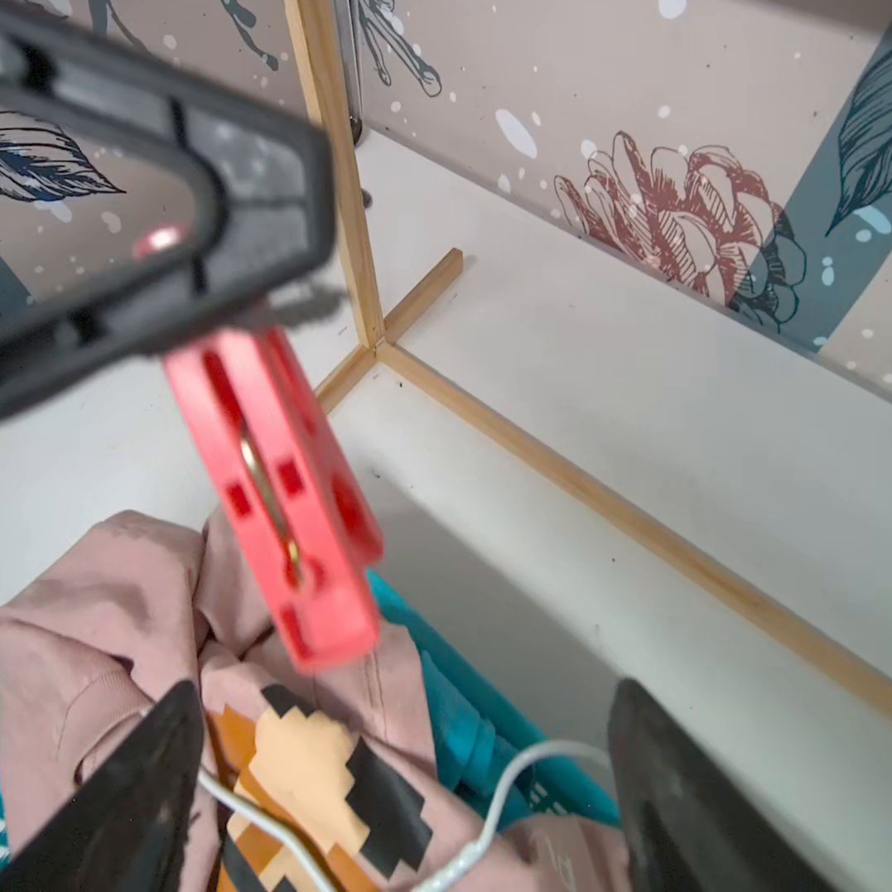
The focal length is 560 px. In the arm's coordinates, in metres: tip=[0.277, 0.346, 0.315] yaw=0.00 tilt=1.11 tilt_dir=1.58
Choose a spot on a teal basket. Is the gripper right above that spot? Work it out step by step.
Teal basket: at (472, 723)
Going straight down, the gripper lands at: (413, 780)
Error right in the picture ≈ 0.025 m
Error up in the picture ≈ 0.021 m
Picture right, in the arm's axes = (cos(yaw), sin(yaw)) = (cos(0.00), sin(0.00)) = (1.000, 0.000)
Picture up, in the arm's axes = (-sin(yaw), cos(yaw)) = (0.000, 1.000)
Move = error right * picture right + error up * picture up = 0.025 * (1.000, 0.000) + 0.021 * (0.000, 1.000) = (0.025, 0.021) m
New position = tip + move = (0.277, 0.346) + (0.025, 0.021) = (0.302, 0.367) m
Length of the move = sqrt(0.025^2 + 0.021^2) = 0.033 m
Lined up (within 0.02 m)? 0.033 >= 0.02, so no
